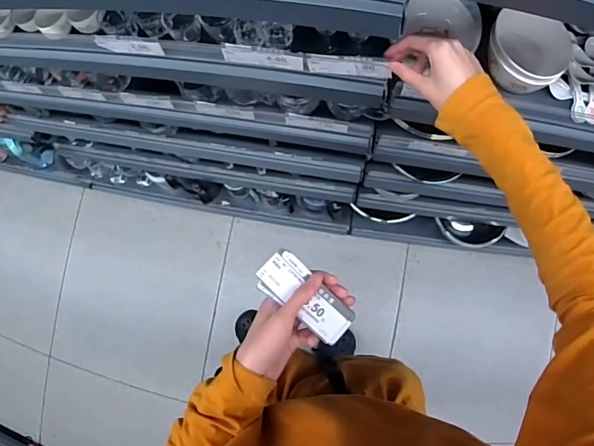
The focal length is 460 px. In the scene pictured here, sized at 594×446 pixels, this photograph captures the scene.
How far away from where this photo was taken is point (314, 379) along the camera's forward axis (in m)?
0.605

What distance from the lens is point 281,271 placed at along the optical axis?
1.512 feet

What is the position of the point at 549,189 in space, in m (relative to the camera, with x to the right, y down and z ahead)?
(0.239, -0.024, 0.388)

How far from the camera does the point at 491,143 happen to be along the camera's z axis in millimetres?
413

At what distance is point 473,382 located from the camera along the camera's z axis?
4.598ft

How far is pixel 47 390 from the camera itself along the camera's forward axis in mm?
1541

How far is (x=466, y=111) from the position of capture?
0.424 metres

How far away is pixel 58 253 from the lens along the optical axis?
1585 mm

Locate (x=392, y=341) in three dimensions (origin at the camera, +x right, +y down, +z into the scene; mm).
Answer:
(322, 404, 1497)

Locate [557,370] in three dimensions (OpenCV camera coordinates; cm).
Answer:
(22.0, 13.2, 33.1)

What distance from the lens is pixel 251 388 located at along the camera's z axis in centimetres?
41.2

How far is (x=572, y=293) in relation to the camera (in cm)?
38.0
